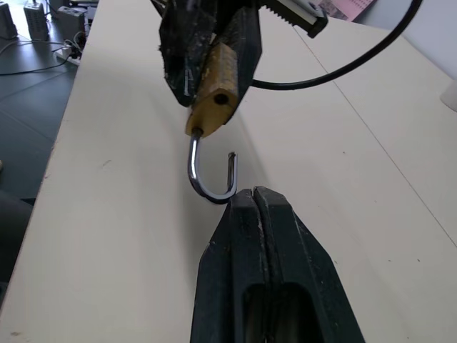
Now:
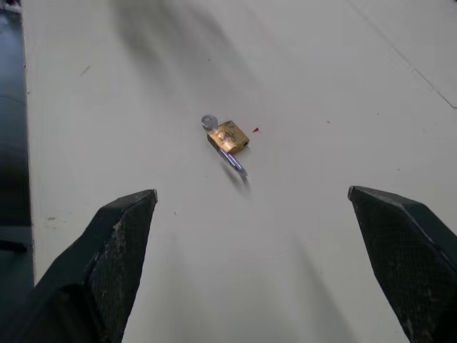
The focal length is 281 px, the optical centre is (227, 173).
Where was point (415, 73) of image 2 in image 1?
[433, 221]
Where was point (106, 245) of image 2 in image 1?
on the gripper
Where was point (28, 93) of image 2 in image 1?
[48, 178]
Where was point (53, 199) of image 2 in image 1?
[30, 307]
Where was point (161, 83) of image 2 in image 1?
[176, 191]
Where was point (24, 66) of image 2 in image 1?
[54, 149]
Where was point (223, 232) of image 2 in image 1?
out of view
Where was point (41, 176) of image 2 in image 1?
[28, 276]
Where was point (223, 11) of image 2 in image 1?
[253, 124]
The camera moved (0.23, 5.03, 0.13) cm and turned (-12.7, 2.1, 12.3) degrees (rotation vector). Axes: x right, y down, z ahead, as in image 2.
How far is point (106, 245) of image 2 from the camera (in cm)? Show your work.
Match in image 1: it moves with the camera, so can't triangulate
Estimated depth ~ 6.3 cm
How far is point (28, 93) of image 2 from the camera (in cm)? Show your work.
Match in image 1: (48, 178)
Lens distortion: too large to triangulate
Estimated depth ~ 21.6 cm
